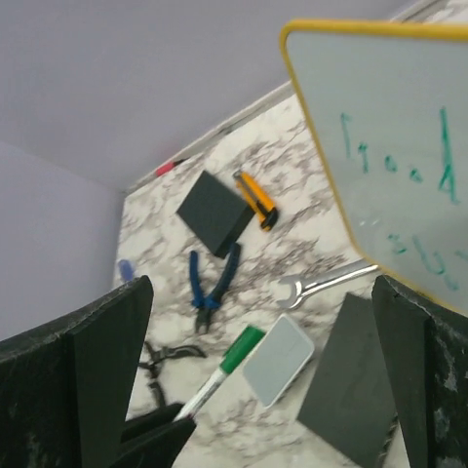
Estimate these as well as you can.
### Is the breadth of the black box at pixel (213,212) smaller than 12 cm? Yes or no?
yes

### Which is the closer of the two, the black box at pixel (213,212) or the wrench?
the wrench

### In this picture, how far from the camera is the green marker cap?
28.0 cm

